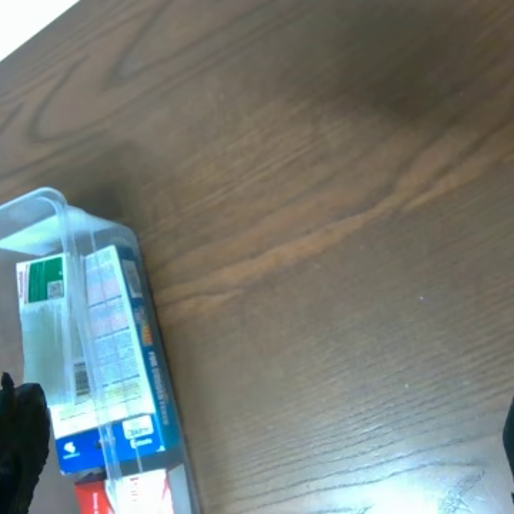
Measured along the approach axis, the fingertips are short of the container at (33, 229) by 28 cm.
Taken left-right from the claw, the container is located 20 cm left.
